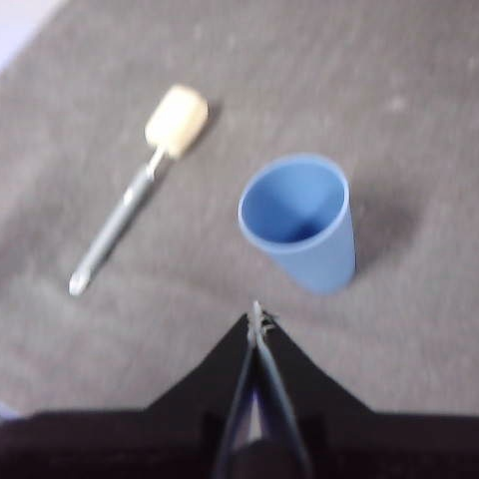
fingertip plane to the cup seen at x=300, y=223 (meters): 0.252
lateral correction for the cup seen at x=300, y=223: right
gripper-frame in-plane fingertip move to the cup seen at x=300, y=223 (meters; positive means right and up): [0.039, -0.056]
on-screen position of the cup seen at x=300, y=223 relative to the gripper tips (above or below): above
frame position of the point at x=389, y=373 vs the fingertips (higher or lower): lower
